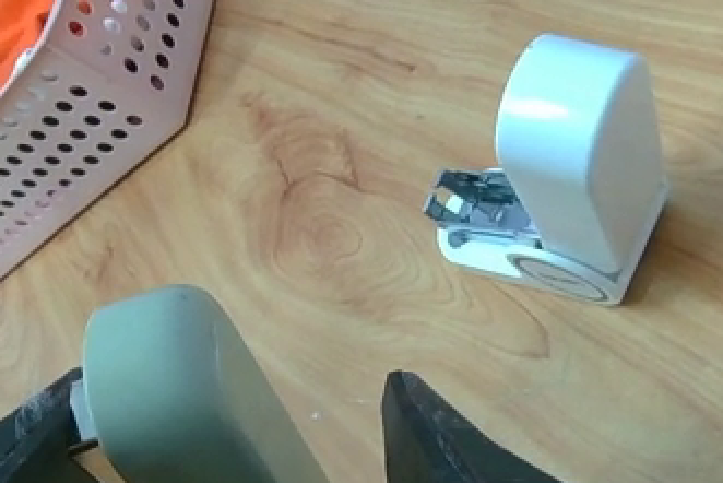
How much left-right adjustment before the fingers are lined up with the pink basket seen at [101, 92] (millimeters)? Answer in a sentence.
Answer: I need to move sideways to line up with the pink basket seen at [101, 92], and the move is 81 millimeters left.
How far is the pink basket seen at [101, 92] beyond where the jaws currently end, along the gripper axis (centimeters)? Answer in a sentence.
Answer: Ignoring sideways offset, the pink basket seen at [101, 92] is ahead of the fingertips along the gripper's axis by 25.3 centimeters.
